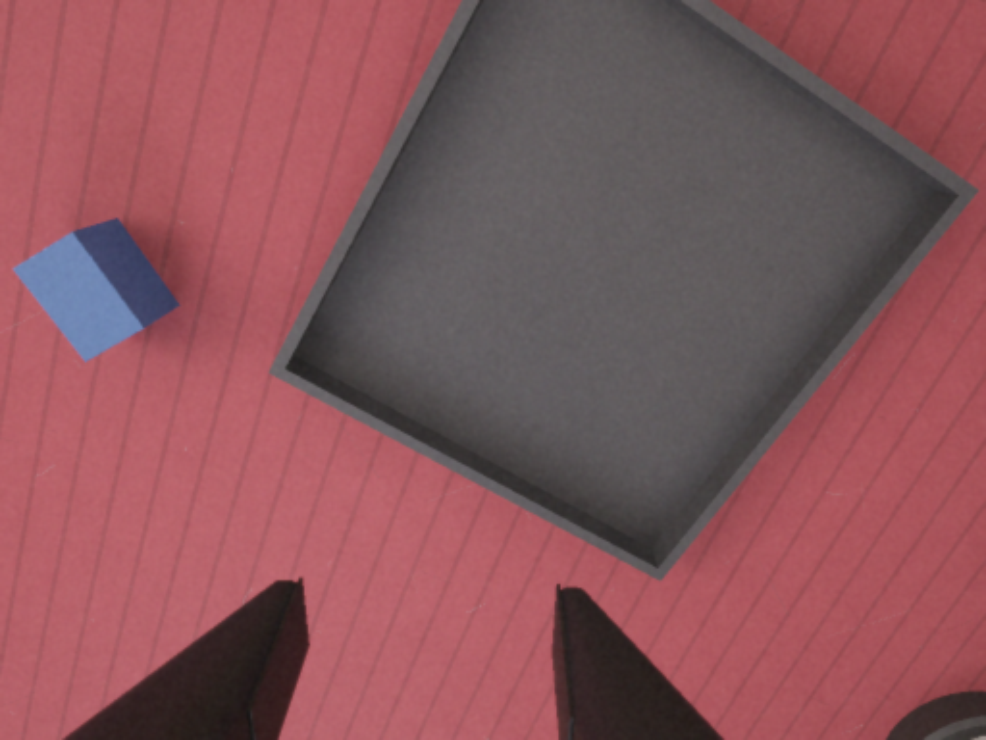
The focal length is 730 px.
end effector tip to the tray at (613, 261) distance:
22.5 cm
nearest to gripper (the surface at (707, 548) | the block):
the block
jaws-to-surface at (825, 35) translation:
14.0 cm to the right, then 9.4 cm up, then 22.4 cm forward
the surface at (844, 295) sideways distance from gripper:
16.4 cm to the right
forward reach from the jaw tips to the surface at (844, 295):
21.6 cm
